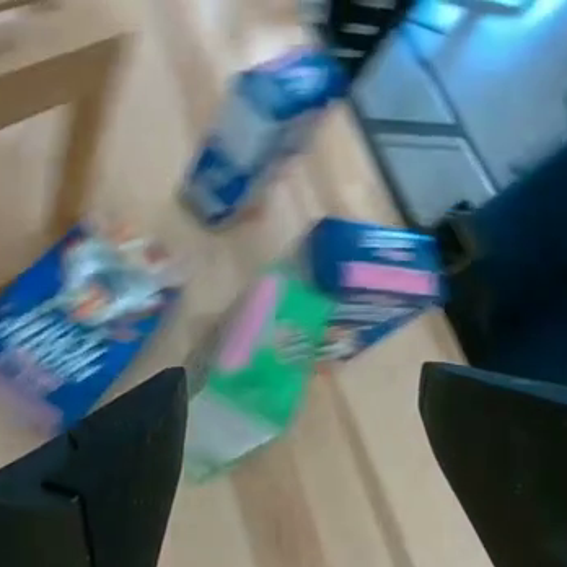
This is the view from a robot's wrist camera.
How far the fingers are from the blue cereal box @ <284, 92>? A rough figure will do.
Answer:
Around 24 centimetres
